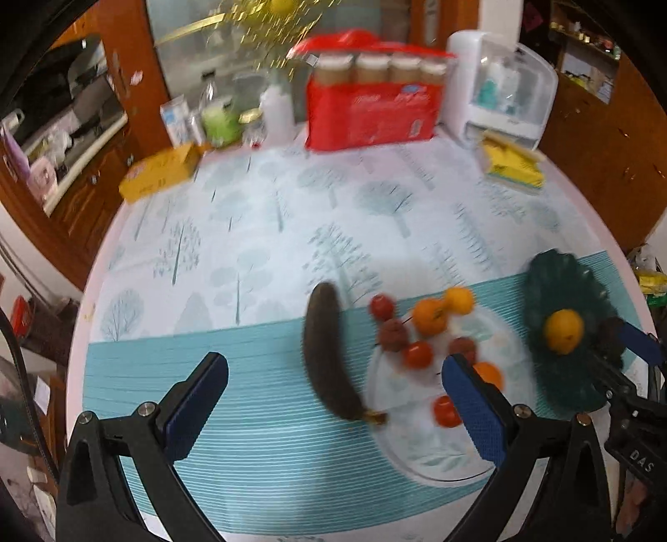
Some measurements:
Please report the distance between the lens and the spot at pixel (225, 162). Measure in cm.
45.7 cm.

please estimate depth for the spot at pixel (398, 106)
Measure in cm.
37.7 cm.

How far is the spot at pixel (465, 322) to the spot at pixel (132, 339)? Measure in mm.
414 mm.

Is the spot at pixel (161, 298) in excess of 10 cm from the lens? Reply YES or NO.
YES.

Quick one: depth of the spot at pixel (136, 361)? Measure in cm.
24.1 cm.

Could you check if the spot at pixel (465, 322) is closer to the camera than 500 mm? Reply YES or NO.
YES.

